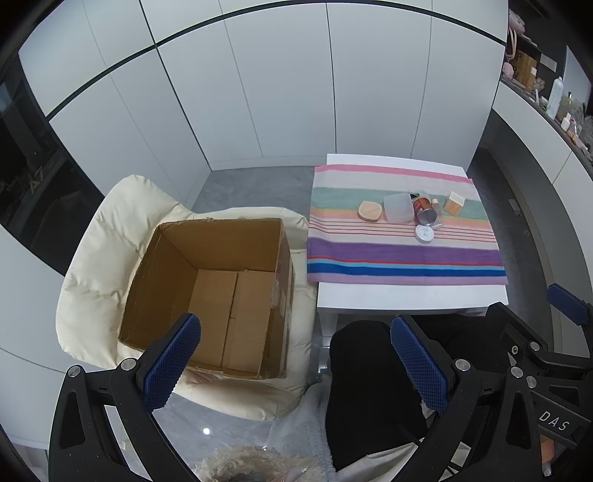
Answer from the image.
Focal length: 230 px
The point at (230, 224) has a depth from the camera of 16.7 inches.
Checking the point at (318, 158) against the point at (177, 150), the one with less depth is the point at (177, 150).
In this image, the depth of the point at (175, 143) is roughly 42.3 inches.
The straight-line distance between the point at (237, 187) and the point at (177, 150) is 17.8 inches.
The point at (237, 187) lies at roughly 54.2 inches from the camera.
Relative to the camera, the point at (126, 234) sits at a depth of 18.7 inches.
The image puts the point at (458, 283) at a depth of 18.1 inches.
